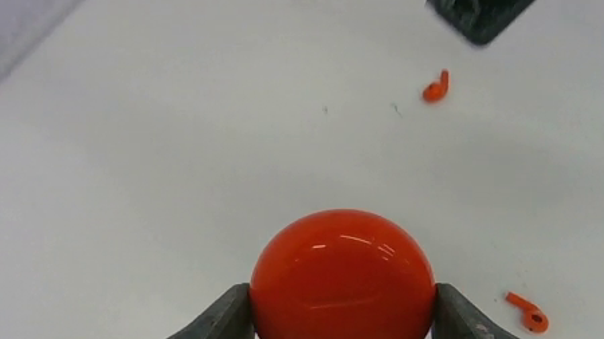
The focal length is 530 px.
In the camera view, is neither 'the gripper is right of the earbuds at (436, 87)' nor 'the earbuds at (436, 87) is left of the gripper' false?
No.
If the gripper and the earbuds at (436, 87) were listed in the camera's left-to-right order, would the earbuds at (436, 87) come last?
Yes.
